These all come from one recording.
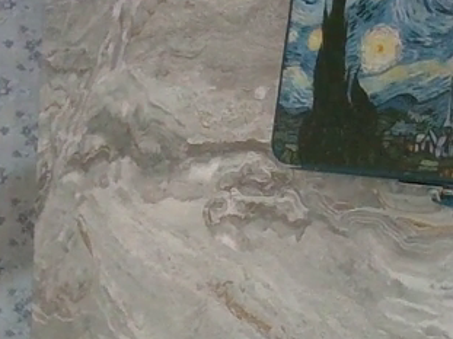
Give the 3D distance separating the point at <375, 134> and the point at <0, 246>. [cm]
57.8 cm

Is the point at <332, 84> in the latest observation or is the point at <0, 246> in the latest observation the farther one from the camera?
the point at <0, 246> in the latest observation

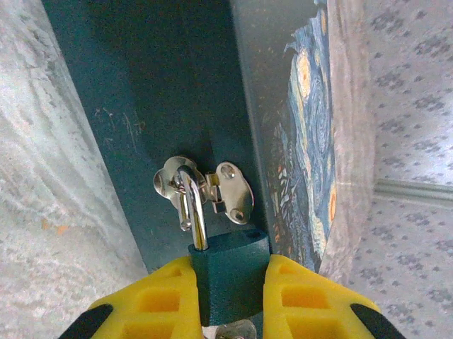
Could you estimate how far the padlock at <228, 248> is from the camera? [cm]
7.9 cm

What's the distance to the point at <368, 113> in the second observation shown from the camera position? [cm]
56.3 cm

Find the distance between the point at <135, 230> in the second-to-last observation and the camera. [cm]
52.6 cm

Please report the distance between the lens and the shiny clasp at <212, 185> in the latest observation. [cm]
8.9 cm

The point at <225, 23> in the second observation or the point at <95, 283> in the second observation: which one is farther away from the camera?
the point at <95, 283> in the second observation

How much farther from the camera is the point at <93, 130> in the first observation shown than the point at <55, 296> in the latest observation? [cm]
46.6 cm

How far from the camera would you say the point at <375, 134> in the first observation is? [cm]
27.4 cm

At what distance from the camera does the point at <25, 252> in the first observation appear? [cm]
73.3 cm

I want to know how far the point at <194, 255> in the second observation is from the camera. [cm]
7.9 cm

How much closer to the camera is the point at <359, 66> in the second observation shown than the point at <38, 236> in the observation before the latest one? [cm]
18.3 cm

